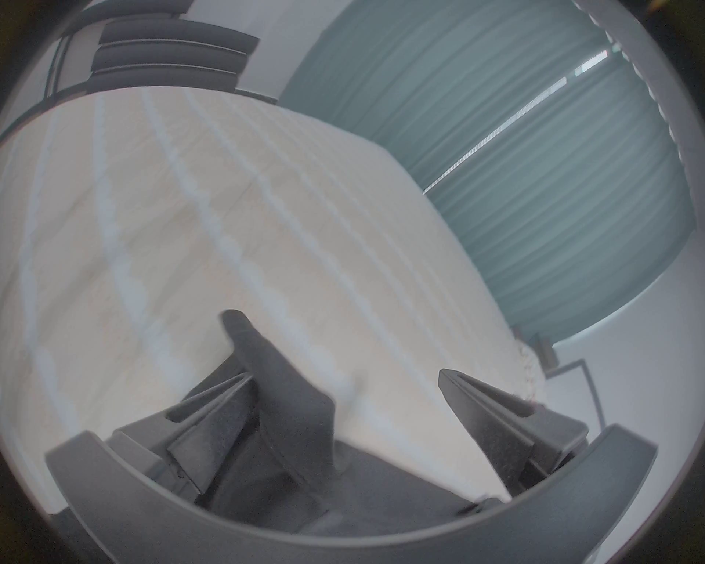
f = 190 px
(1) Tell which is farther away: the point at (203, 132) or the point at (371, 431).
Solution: The point at (203, 132)
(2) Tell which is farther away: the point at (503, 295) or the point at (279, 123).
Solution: The point at (503, 295)
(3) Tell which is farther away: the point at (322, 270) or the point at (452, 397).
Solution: The point at (322, 270)
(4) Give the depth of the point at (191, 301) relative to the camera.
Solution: 3.8 inches
